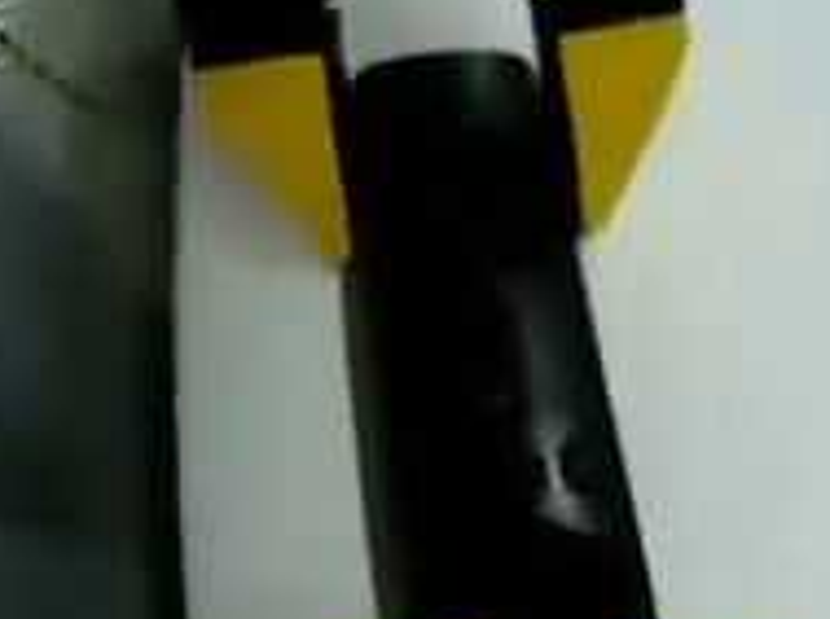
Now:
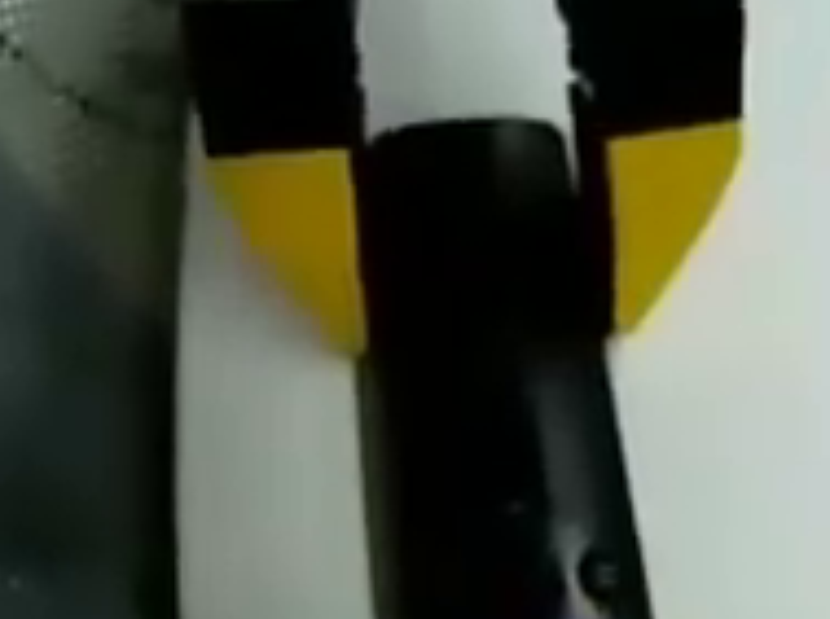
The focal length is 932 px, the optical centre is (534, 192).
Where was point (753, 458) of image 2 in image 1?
[730, 367]
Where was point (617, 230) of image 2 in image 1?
[576, 126]
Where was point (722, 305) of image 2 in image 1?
[694, 223]
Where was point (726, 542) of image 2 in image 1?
[708, 448]
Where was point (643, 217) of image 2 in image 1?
[599, 111]
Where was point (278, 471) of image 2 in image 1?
[270, 395]
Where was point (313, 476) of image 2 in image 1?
[304, 398]
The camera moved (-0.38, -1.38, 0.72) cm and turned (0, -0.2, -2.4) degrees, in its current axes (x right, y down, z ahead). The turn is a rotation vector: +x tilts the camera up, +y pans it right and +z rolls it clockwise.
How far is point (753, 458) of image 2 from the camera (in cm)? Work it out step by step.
In image 1: (730, 367)
Lens distortion: too large to triangulate
Depth by eye ≈ 15.6 cm
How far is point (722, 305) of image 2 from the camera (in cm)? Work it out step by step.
In image 1: (694, 223)
Lens distortion: small
Without the rotation = (694, 223) rotated by (0, 0.2, 2.4) degrees = (696, 230)
Parallax in y = 230 - 305 = -75 px
Pixels from centre = 230 - 192 = 38 px
Depth = (focal length * move down - pixels from centre * move ahead) / parallax = (932 * (-1.38) - 38 * 0.72) / (-75) = (-1286.16 - 27.36) / (-75) = -1313.52 / (-75) = 17.5 cm
